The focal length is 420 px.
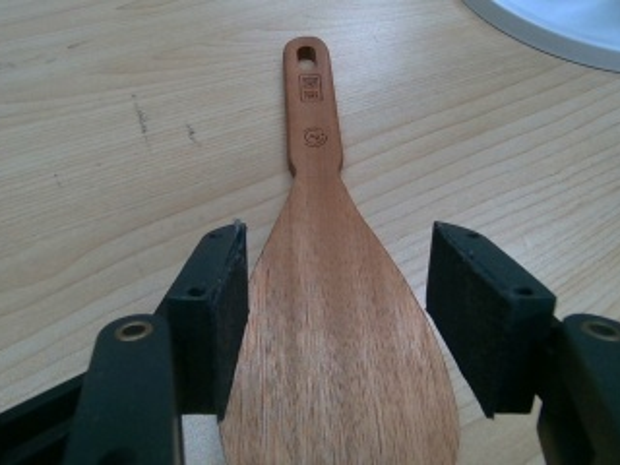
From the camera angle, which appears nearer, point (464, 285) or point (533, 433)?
point (464, 285)

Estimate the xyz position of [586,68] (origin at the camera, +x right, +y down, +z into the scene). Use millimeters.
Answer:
(155, -92, 241)

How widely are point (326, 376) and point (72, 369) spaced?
9.0cm

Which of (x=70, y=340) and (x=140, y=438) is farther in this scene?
(x=70, y=340)

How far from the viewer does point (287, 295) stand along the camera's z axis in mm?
153

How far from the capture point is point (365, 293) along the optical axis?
6.11 inches

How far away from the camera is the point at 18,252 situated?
0.17m

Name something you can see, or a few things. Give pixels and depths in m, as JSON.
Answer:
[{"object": "blade", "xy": [340, 349], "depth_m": 0.144}]

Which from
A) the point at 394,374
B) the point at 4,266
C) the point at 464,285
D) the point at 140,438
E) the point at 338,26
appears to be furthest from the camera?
the point at 338,26

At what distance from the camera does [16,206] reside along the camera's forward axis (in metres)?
0.18

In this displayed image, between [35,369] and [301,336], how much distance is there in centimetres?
9.5

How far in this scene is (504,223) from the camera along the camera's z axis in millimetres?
184

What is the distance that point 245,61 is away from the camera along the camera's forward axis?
23.2cm

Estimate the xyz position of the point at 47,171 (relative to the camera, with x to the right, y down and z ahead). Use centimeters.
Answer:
(-12.1, -2.8, 18.8)

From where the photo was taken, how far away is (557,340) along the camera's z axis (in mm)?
70

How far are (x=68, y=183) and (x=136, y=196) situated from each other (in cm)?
3.3

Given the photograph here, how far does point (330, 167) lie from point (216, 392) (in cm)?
12.6

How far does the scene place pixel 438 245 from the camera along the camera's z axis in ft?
0.32
